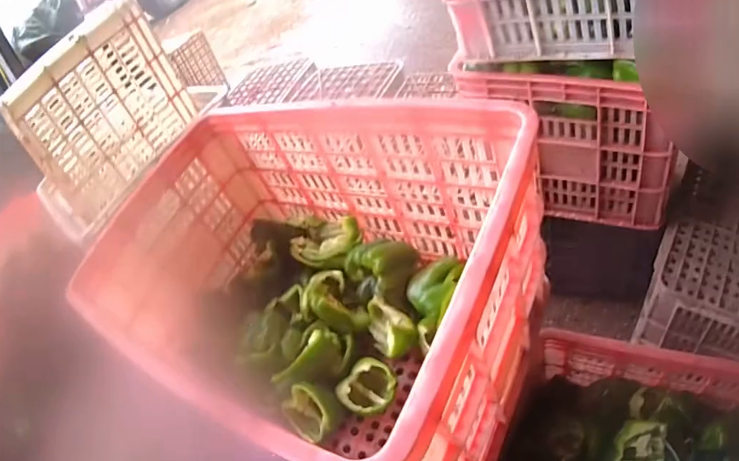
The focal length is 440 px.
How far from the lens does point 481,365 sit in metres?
0.34

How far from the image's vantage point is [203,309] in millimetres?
658

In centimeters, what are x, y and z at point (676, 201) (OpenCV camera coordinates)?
(55.2, -5.5, 66.1)

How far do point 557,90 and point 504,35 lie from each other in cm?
10.5

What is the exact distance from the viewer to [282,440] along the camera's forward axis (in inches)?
9.88

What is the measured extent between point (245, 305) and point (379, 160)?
321 mm

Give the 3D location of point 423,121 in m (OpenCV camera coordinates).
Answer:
(0.055, -0.115, 0.451)

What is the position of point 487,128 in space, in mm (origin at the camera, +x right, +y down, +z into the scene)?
(115, -101, 417)

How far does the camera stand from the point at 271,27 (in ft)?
9.37

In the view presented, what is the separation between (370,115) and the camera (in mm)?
482

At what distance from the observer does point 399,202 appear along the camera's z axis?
0.58 metres

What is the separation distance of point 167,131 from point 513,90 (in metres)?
0.59

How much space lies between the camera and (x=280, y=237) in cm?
68.0

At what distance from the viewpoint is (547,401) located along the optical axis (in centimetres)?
63.1

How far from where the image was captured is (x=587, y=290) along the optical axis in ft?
3.02

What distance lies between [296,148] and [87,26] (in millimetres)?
426
